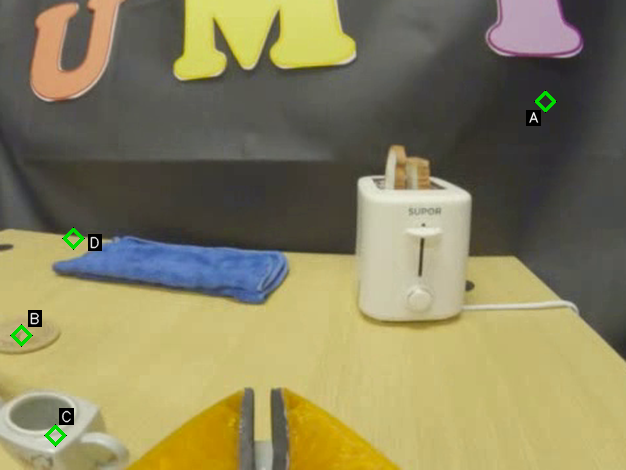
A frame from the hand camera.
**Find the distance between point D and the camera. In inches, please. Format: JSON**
{"result_in": 32.4}

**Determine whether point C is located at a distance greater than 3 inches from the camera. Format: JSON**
{"result": true}

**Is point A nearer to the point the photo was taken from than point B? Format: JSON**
{"result": false}

